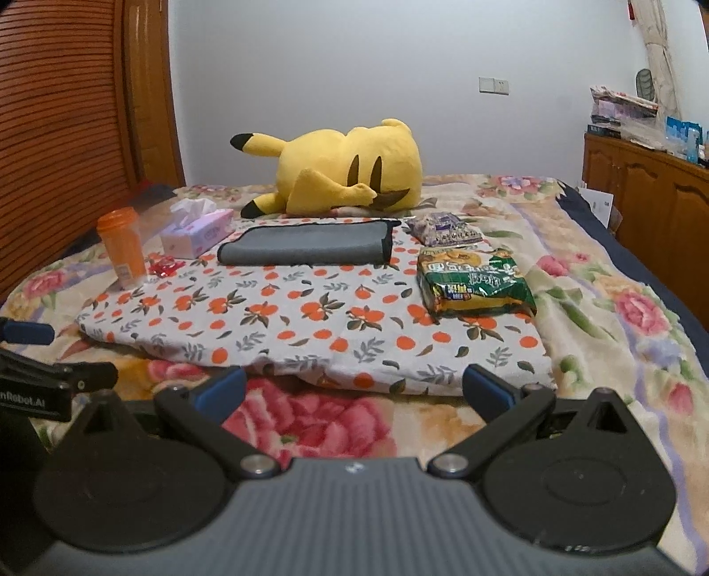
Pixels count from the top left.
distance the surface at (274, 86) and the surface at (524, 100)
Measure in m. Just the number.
1.47
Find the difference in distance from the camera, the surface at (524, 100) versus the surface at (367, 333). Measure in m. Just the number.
1.10
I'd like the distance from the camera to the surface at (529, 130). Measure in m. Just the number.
1.54
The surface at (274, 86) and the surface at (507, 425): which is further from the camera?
surface at (274, 86)
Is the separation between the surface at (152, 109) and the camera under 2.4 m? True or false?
True
